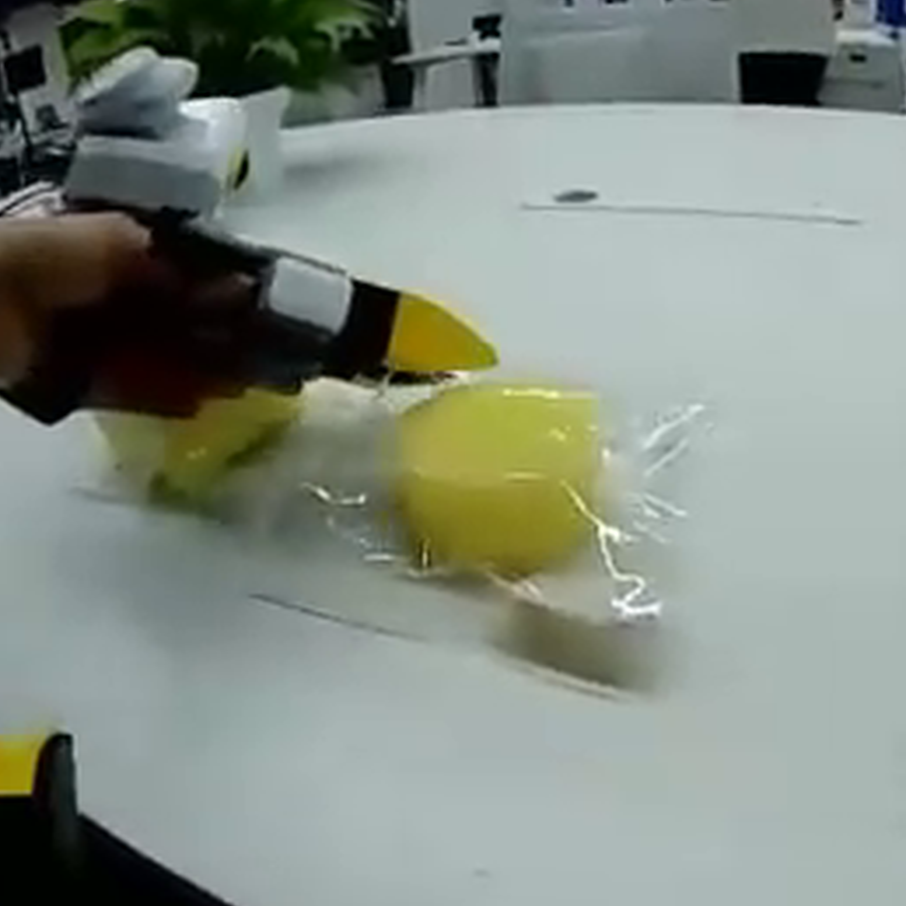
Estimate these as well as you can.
Right or left: which direction should I push the green plant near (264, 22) to widen its gap from the photo's centre line?
Answer: left
Suppose the yellow silicone block near (494, 459) is pushed on its right side, camera view. Does it slide toward the green plant?
Answer: yes
If a gradient fades the image to black at its bottom edge, which of the green plant or the yellow silicone block near (494, 459) would be dimmed more?
Answer: the yellow silicone block
In top-left-origin pixel coordinates, would checking whether the y of the yellow silicone block near (494, 459) is below the y of the green plant numerically return true?
Answer: no
